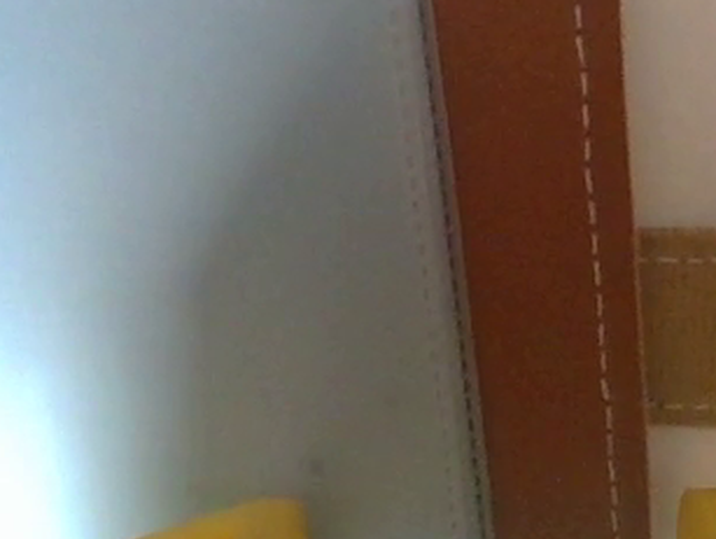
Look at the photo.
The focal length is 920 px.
1. Measure the spot at 199,87 to the spot at 64,127, straight line. (Unit: millimeters)
14 mm.
2. how far away is the spot at 199,87 from the camera in this shot
A. 85 mm B. 57 mm C. 128 mm
A.
3. How far away from the viewer does the spot at 616,138 sit?
A. 38 mm B. 79 mm
B.
4. Quick one: depth of the spot at 670,208?
A. 88 mm B. 55 mm
A.
5. What's the distance from my viewpoint to the spot at 64,127?
A. 89 mm B. 201 mm C. 134 mm
A.
6. distance the spot at 670,208 and the spot at 374,519
A. 30 mm B. 43 mm
B.
7. Tell me the distance from the camera to the spot at 374,519.
A. 136 mm B. 95 mm
B.
